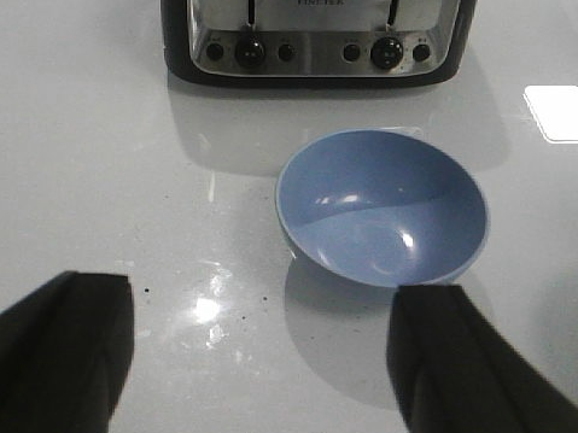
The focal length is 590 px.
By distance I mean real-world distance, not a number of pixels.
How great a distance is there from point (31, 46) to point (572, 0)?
579 mm

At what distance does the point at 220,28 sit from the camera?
0.48m

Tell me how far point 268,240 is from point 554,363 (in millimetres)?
197

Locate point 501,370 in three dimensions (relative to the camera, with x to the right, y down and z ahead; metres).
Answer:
(0.031, 0.022, 0.089)

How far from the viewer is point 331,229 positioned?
426mm

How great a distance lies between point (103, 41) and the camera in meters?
0.57

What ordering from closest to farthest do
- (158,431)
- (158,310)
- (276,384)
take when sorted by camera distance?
(158,431) < (276,384) < (158,310)

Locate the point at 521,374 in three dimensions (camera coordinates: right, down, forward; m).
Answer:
(0.033, 0.023, 0.088)

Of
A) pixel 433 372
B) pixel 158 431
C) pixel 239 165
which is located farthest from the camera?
pixel 239 165

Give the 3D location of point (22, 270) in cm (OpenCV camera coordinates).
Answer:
(-17.9, 3.6, 39.7)

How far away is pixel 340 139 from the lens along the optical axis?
1.374ft

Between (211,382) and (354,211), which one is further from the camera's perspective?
(354,211)

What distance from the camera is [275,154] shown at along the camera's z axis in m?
0.48

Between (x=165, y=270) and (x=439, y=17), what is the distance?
298mm

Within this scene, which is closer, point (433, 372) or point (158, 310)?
point (433, 372)

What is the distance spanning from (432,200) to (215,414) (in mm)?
205

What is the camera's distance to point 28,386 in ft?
0.27

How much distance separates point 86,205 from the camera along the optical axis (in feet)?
1.43

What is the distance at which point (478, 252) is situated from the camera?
351 mm

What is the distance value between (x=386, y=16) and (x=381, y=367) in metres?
0.28

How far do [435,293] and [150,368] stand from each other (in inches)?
11.09

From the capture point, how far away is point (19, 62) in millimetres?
545

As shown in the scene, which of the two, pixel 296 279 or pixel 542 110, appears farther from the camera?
pixel 542 110
